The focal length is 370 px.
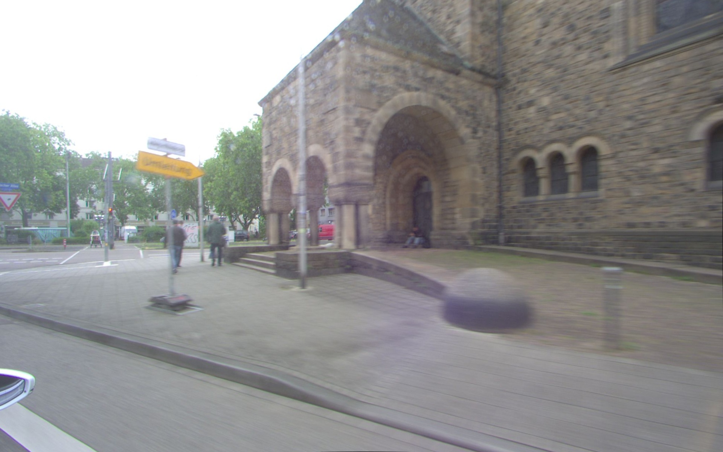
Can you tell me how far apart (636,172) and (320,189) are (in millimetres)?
9970

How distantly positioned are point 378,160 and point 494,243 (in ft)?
22.2

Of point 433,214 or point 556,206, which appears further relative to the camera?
point 433,214

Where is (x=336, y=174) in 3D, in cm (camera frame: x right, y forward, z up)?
(-76, 1103, 167)

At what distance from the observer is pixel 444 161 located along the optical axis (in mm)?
14644

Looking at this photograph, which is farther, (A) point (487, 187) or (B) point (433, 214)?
(B) point (433, 214)

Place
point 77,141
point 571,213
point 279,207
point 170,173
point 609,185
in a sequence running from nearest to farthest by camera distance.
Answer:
point 170,173 → point 609,185 → point 571,213 → point 279,207 → point 77,141

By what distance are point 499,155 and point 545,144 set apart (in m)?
1.76

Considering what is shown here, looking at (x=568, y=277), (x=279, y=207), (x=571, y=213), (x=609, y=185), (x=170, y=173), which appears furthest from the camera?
(x=279, y=207)

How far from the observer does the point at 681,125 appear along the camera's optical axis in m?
9.90

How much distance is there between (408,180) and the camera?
17.3 metres

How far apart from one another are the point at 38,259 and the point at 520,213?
25654 mm

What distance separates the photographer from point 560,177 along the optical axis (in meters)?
13.0

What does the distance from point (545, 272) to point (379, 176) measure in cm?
1060

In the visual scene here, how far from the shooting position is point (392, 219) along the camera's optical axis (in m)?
17.7

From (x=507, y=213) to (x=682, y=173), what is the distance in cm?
537

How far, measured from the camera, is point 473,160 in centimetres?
1359

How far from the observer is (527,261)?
35.5ft

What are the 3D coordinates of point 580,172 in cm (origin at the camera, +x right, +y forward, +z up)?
(733, 1238, 193)

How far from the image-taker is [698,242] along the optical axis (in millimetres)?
9544

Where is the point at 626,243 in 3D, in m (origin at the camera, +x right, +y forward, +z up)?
(7.78, 10.88, -0.29)

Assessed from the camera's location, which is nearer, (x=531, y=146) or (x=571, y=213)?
(x=571, y=213)

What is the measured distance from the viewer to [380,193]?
18.2 meters
